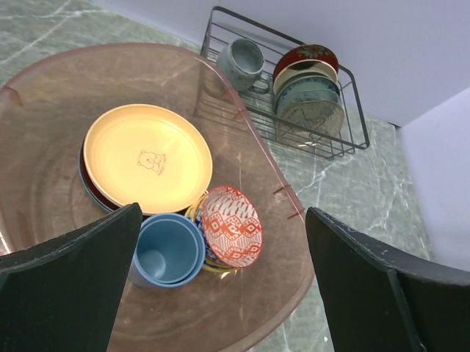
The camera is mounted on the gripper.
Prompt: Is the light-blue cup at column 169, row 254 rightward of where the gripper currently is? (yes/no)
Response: no

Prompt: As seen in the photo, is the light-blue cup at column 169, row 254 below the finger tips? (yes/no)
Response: yes

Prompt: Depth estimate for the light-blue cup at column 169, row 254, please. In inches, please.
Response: 17 inches

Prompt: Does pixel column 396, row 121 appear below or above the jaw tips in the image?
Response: above

